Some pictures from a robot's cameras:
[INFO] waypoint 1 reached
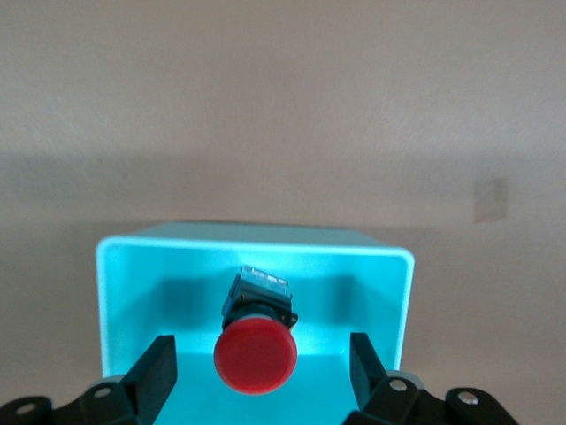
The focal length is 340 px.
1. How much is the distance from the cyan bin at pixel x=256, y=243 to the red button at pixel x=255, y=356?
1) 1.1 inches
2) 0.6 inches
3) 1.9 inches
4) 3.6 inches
3)
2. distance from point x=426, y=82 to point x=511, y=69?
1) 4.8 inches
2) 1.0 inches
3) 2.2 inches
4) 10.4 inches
3)
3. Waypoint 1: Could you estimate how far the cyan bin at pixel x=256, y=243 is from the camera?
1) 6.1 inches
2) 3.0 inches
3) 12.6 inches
1)
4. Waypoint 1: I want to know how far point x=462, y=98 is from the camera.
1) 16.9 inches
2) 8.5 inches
2)
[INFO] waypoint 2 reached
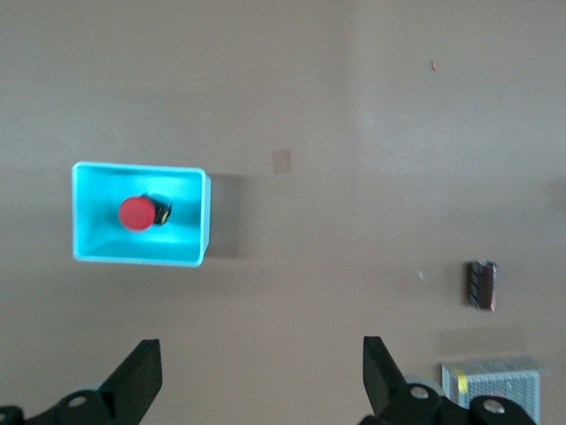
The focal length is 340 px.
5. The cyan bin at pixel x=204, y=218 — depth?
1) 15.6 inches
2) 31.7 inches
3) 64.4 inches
1)
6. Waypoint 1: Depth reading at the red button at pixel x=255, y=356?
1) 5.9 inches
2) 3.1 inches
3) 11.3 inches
1)
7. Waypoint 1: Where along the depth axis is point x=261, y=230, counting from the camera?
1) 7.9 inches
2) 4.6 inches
1)
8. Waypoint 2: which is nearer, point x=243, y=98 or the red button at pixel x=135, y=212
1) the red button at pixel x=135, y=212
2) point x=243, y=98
1)
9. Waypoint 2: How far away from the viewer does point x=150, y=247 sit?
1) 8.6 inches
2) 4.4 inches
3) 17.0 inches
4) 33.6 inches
3)
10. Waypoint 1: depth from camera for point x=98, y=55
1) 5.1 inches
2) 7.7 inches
2)
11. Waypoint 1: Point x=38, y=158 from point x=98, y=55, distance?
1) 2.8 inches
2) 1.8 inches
1)
